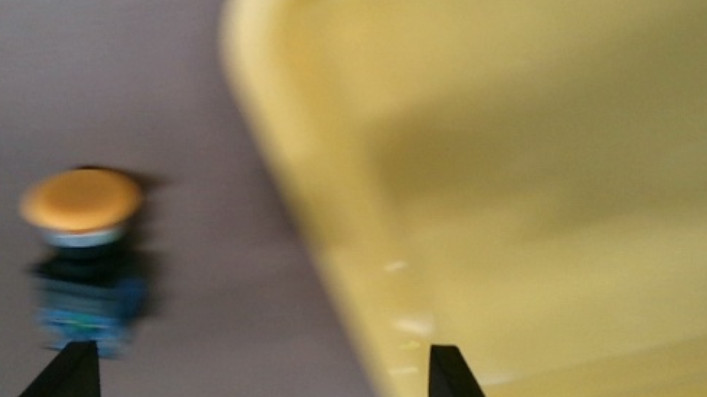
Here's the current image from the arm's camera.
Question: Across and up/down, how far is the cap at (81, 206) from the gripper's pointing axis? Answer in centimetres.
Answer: Left by 7.7 cm and up by 3.3 cm

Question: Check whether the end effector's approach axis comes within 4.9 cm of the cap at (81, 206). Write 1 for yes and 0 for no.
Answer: 0

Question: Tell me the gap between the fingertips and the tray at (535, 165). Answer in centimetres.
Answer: About 12.4 cm

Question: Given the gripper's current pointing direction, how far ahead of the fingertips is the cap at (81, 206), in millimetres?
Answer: About 59 mm

